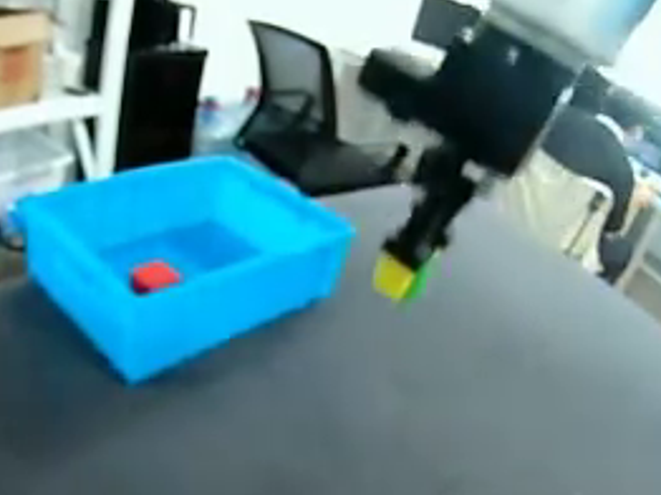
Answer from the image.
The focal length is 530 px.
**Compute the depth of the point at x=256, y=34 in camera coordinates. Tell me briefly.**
The depth of the point at x=256, y=34 is 1706mm.

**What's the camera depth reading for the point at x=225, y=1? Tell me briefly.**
The point at x=225, y=1 lies at roughly 2273mm from the camera.

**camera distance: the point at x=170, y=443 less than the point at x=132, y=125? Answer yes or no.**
Yes

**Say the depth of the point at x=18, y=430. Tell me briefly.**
Seen from the camera, the point at x=18, y=430 lies at a depth of 267mm.

